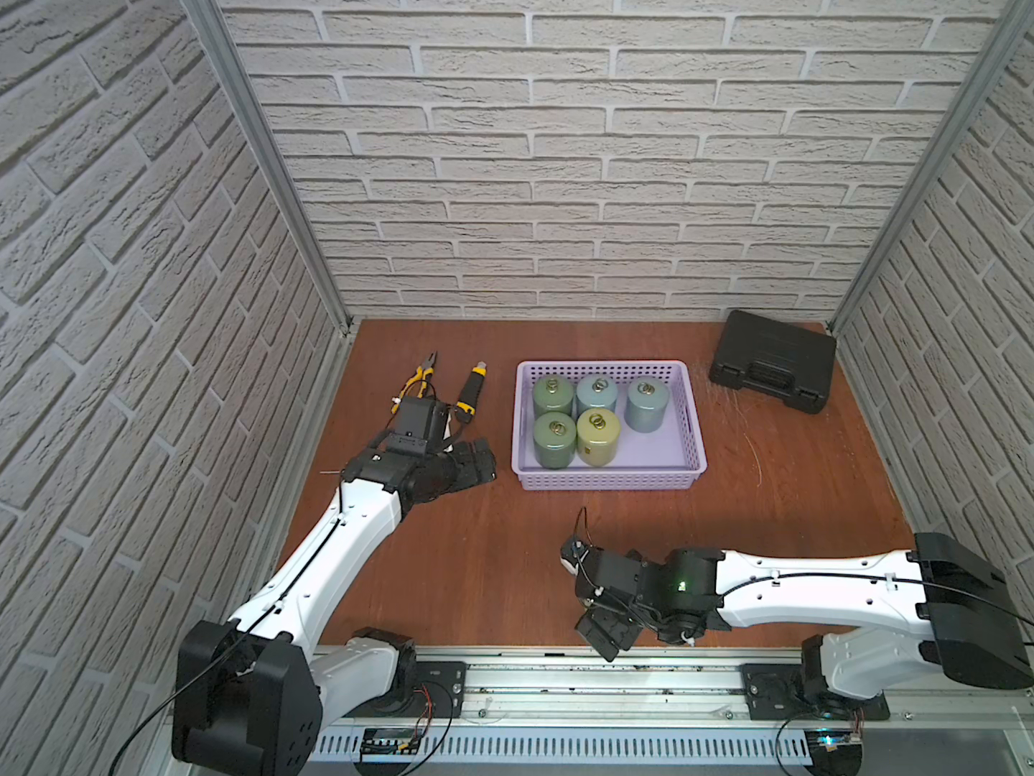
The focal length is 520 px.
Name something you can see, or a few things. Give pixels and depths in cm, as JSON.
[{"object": "black plastic tool case", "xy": [795, 363], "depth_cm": 108.6}]
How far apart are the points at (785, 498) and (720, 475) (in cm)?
11.9
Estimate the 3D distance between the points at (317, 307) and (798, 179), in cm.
103.5
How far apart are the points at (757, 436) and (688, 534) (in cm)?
26.7
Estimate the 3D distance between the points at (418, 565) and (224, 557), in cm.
31.3
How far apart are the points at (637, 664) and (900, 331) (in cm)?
81.4
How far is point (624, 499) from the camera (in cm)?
94.9
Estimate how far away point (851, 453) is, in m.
1.015
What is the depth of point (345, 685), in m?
0.539
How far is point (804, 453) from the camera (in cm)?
101.2
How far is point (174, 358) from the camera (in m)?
0.726
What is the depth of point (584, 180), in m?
0.992
